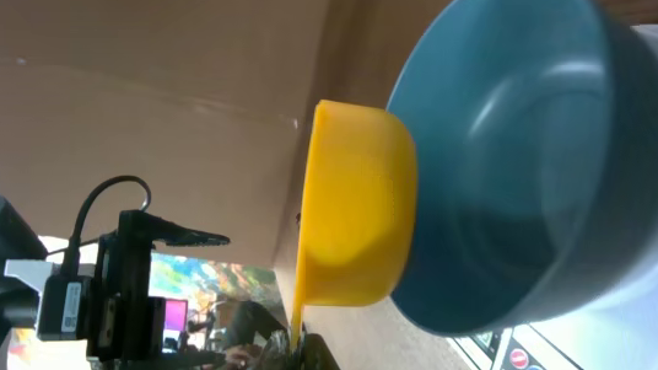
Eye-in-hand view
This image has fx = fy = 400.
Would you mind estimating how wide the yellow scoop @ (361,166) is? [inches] 1.1 inches
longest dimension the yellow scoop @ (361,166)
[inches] 2.2 inches
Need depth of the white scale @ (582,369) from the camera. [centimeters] 19.5 centimeters
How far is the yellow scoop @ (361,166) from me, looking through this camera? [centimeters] 10.2 centimeters
